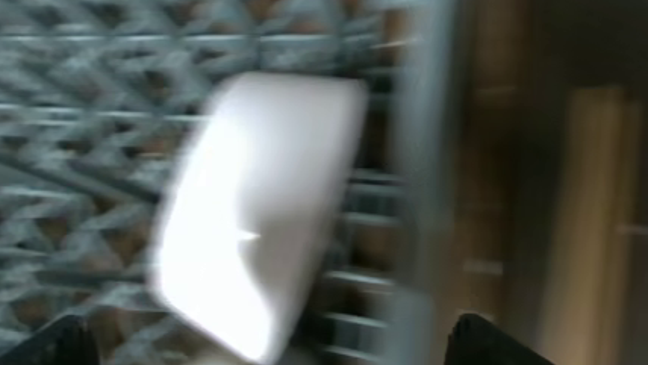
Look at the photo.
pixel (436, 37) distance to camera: 22.0 centimeters.
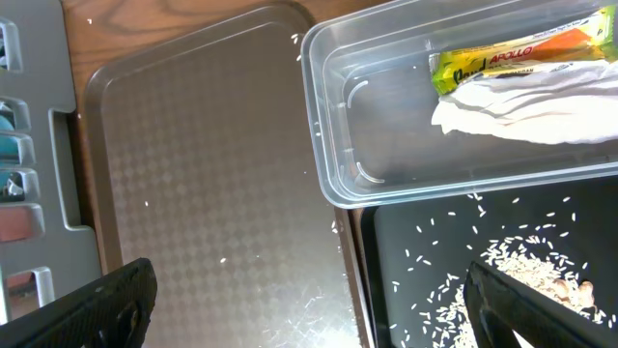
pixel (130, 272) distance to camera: 8.4 centimeters.
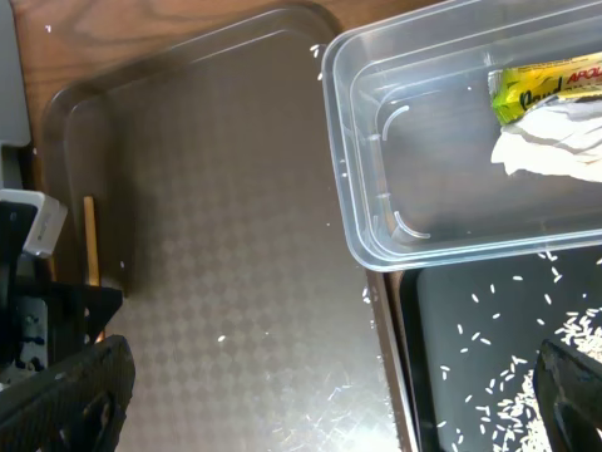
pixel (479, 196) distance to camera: 28.4 centimeters.
